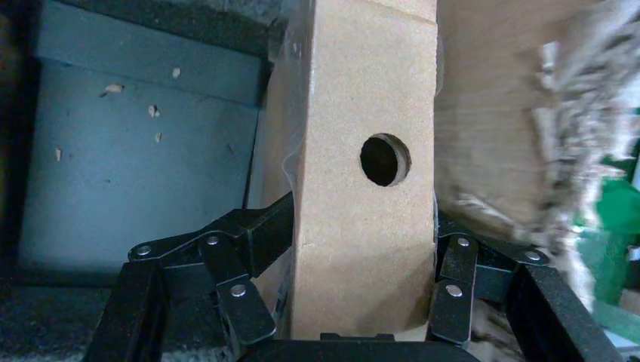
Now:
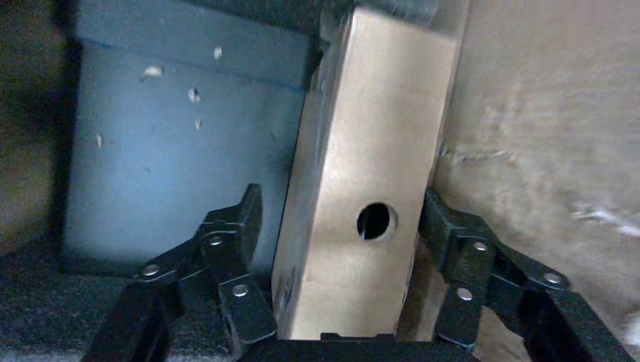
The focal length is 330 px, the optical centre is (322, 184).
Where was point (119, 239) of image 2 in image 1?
[78, 250]
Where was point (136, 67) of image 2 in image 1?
[97, 85]
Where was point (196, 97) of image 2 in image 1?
[156, 113]
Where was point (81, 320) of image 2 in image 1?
[38, 327]
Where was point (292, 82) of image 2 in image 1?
[246, 99]
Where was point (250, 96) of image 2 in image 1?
[208, 112]
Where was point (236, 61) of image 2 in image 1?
[193, 80]
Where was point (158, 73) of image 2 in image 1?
[119, 90]
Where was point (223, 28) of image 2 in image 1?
[181, 50]
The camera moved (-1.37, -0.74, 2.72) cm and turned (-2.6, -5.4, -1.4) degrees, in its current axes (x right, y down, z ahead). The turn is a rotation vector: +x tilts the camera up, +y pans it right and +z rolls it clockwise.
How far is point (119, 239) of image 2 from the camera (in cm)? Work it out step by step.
In image 1: (78, 250)
Lens distortion: small
Corrected for the turn = (78, 250) rotated by (2.6, 5.4, 1.4) degrees = (123, 226)
Shift in y = 226 - 239 = -13 px
Pixels from centre = 226 - 184 = 42 px
Depth = (focal length * move down - pixels from centre * move ahead) / shift = (330 * (-0.74) - 42 * 2.72) / (-13) = (-244.2 - 114.24) / (-13) = -358.44 / (-13) = 27.6 cm
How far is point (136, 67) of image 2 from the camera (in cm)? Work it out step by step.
In image 1: (97, 85)
Lens distortion: small
Corrected for the turn = (97, 85) rotated by (2.6, 5.4, 1.4) degrees = (140, 70)
Shift in x = 140 - 136 = 4 px, too small to triangulate
Depth by eye: about 25.4 cm
